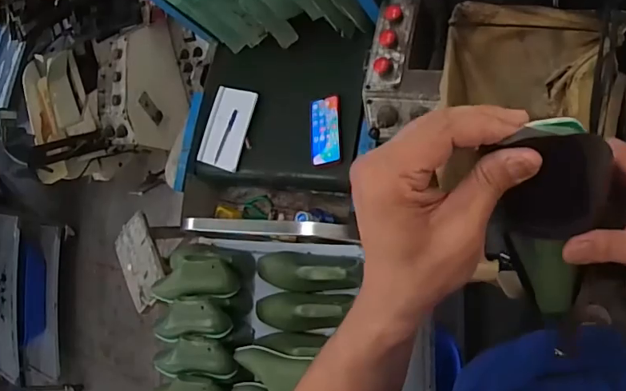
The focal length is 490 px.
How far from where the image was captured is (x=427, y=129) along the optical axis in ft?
0.846

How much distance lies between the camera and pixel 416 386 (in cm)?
111.6

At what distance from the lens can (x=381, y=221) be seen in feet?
0.890

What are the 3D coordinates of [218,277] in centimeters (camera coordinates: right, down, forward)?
(-20.6, 16.5, 101.3)

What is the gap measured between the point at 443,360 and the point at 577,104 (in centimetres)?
76.9

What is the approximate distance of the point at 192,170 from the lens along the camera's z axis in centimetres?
134.7

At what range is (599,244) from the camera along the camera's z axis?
0.290 metres

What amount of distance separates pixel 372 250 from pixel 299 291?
725 mm

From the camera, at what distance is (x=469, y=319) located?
1403 mm

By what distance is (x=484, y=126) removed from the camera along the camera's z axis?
25.7cm

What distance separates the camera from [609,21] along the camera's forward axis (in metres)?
0.590

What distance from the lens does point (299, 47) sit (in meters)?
1.231

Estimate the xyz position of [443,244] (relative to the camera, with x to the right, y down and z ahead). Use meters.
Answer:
(0.072, 0.027, 0.264)

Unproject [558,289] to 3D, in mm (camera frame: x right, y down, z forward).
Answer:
(177, 73, 327)
